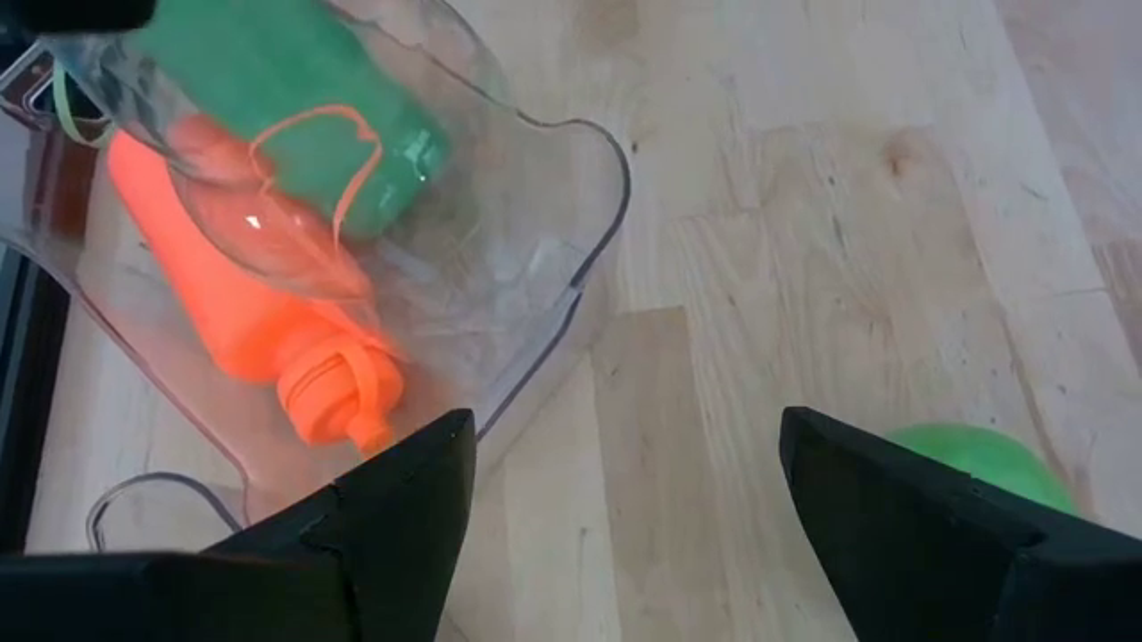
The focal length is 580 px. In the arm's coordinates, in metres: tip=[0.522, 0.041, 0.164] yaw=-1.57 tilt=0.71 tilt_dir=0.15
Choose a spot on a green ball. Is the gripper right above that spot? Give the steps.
Green ball: pixel (973, 448)
Spot straight below the gripper: (648, 493)
Gap right in the picture ≈ 0.109 m
Gap up in the picture ≈ 0.008 m
Picture right, in the arm's axes = (cos(yaw), sin(yaw)) = (cos(-1.57), sin(-1.57)) = (0.001, -1.000)
Picture up, in the arm's axes = (-sin(yaw), cos(yaw)) = (1.000, 0.001)
Move = gap right × picture right + gap up × picture up = 0.109 × (0.001, -1.000) + 0.008 × (1.000, 0.001) = (0.008, -0.109) m
Target = tip + move = (0.522, 0.041) + (0.008, -0.109) = (0.530, -0.068) m
Length of the move = √(0.008² + (-0.109)²) = 0.109 m
Lined up (within 0.02 m)? 0.109 ≥ 0.02, so no
